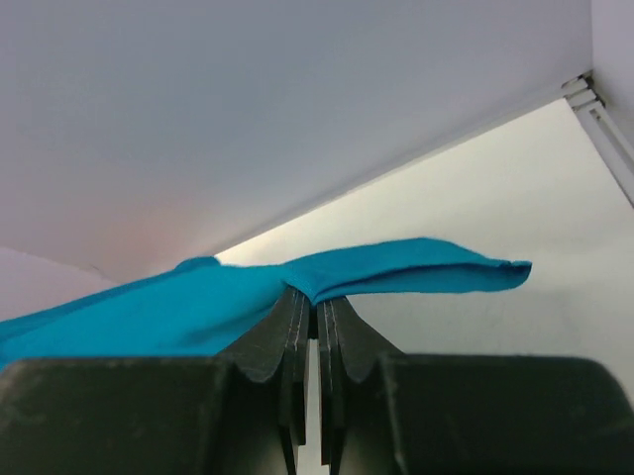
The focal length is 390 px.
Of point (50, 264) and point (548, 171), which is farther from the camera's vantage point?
point (50, 264)

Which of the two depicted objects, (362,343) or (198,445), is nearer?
(198,445)

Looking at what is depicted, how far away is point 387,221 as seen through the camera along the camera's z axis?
76.9 centimetres

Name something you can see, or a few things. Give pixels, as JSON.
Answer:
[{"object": "teal cloth", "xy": [396, 270]}]

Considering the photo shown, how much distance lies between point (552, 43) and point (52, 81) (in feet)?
2.535

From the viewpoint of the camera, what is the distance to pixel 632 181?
22.07 inches

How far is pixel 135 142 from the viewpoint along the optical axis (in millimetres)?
687

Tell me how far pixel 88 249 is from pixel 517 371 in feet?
3.597

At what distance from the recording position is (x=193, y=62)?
0.574 m

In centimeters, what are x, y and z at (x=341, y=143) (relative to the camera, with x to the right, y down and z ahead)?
(5.0, -17.6, 74.7)

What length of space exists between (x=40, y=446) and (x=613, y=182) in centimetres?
71.9

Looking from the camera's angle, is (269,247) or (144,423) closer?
(144,423)

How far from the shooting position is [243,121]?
67.5 cm

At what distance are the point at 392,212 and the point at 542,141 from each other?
0.931ft

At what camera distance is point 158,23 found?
0.520 metres

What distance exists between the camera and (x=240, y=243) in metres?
0.991

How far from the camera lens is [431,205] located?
728 mm

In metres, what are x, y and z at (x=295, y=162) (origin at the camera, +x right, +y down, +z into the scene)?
(-0.038, -0.146, 0.779)
